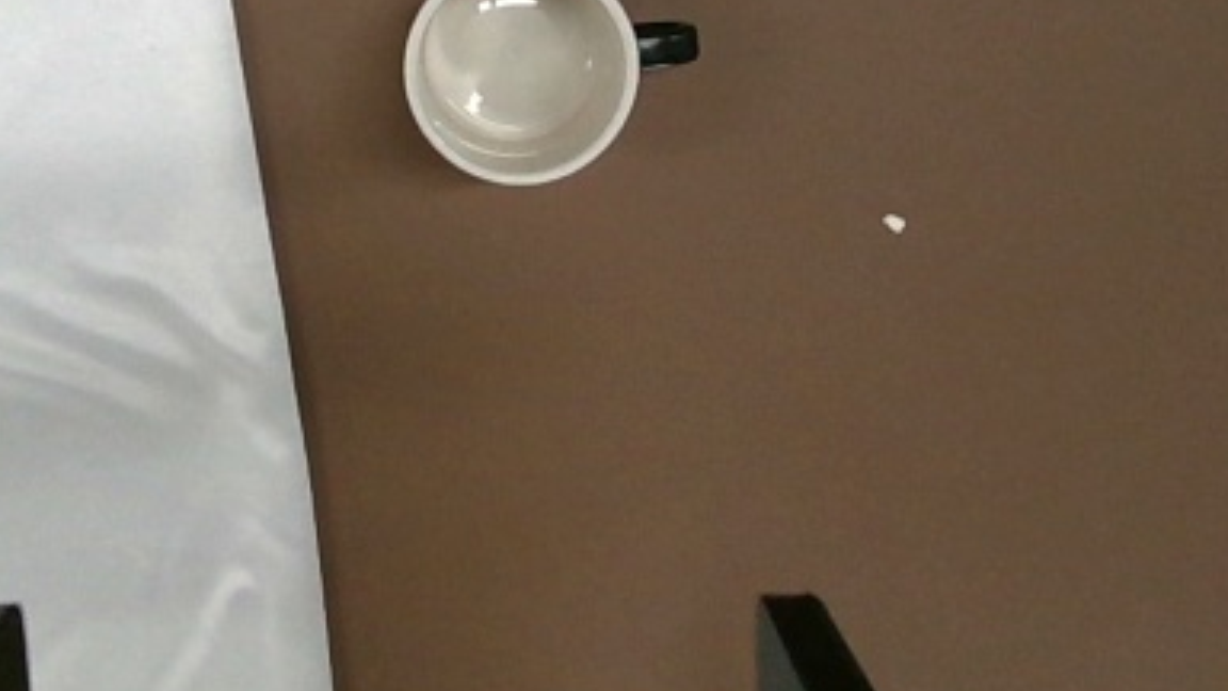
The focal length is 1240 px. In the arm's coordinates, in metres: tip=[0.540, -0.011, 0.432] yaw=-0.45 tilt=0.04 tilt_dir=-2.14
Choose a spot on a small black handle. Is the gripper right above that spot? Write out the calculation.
Small black handle: at (666, 43)
Where the gripper would land: (450, 152)
Error right in the image: about 0.099 m
Error up in the image: about 0.052 m
Image right, in the arm's axes = (cos(yaw), sin(yaw)) = (cos(-0.45), sin(-0.45)) = (0.900, -0.435)
Image up, in the arm's axes = (-sin(yaw), cos(yaw)) = (0.435, 0.900)
Move = error right * image right + error up * image up = 0.099 * (0.900, -0.435) + 0.052 * (0.435, 0.900) = (0.112, 0.004) m
Target = tip + move = (0.540, -0.011) + (0.112, 0.004) = (0.652, -0.007) m
Distance to move = sqrt(0.112^2 + 0.004^2) = 0.112 m
Lined up (within 0.02 m)? 0.112 >= 0.02, so no
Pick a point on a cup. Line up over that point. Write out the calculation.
Cup: at (522, 49)
Where the gripper would land: (450, 152)
Error right in the image: about 0.035 m
Error up in the image: about 0.049 m
Image right, in the arm's axes = (cos(yaw), sin(yaw)) = (cos(-0.45), sin(-0.45)) = (0.900, -0.435)
Image up, in the arm's axes = (-sin(yaw), cos(yaw)) = (0.435, 0.900)
Move = error right * image right + error up * image up = 0.035 * (0.900, -0.435) + 0.049 * (0.435, 0.900) = (0.053, 0.029) m
Target = tip + move = (0.540, -0.011) + (0.053, 0.029) = (0.593, 0.018) m
Distance to move = sqrt(0.053^2 + 0.029^2) = 0.060 m
Lined up to begin with (within 0.02 m)? 0.060 >= 0.02, so no
